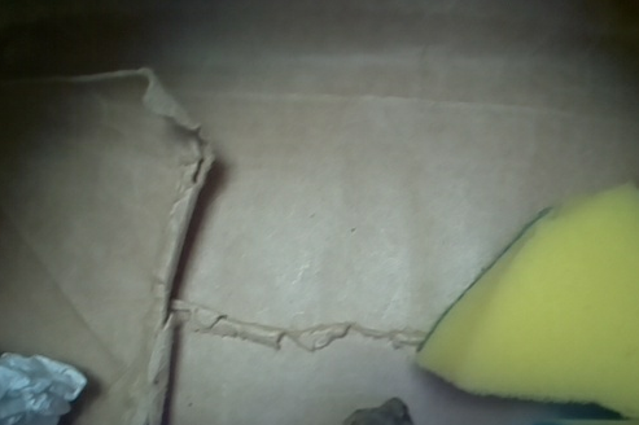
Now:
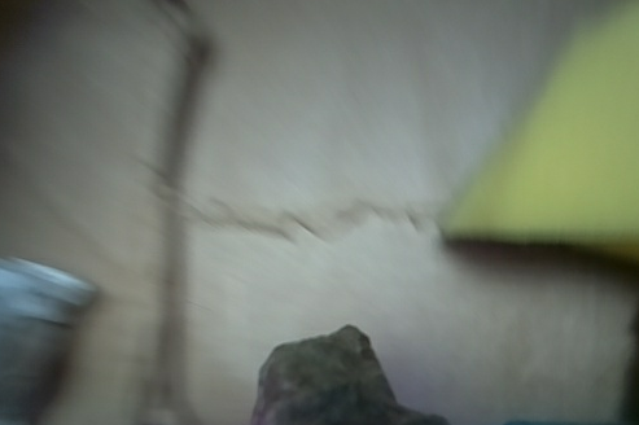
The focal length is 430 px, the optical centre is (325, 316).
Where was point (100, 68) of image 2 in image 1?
[119, 179]
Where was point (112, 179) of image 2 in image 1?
[121, 282]
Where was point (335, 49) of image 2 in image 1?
[333, 180]
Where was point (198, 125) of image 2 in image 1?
[204, 239]
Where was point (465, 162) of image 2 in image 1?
[445, 293]
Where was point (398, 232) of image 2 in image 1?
[378, 353]
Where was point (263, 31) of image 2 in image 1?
[270, 158]
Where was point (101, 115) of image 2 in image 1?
[117, 223]
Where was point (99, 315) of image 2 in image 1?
[99, 405]
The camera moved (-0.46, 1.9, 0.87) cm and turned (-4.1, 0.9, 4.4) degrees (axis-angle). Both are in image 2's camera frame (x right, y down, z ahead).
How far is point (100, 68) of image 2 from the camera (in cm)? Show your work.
Match in image 1: (119, 179)
Lens distortion: too large to triangulate
Depth by eye ≈ 9.2 cm
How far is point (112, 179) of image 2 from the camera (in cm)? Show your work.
Match in image 1: (121, 282)
Lens distortion: small
Without the rotation = (121, 282) rotated by (4.1, -0.9, -4.4) degrees = (108, 267)
Disparity in y = 267 − 179 = 88 px
Pixels from centre = 267 − 316 = -49 px
Depth = (focal length × move down − pixels from centre × move ahead) ÷ disparity = (430 × 1.9 − (-49) × 0.87) ÷ 88 = (817 − (-42.63)) ÷ 88 = 859.63 ÷ 88 = 9.8 cm
